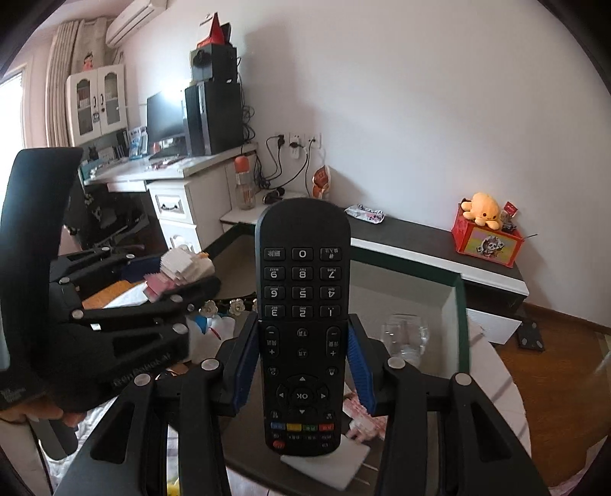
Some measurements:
Prompt: If the small box @ (499, 247) gets towed away from the middle of the image, which side goes first, left or right?
Response: right

Prompt: Suppose you trimmed away the right half of the picture. Would most of the orange plush remain?
Response: no

Prompt: In image pixels, stepping by dx = x of the orange plush minus x of the black remote control moves you which way, left or right?
Response: right

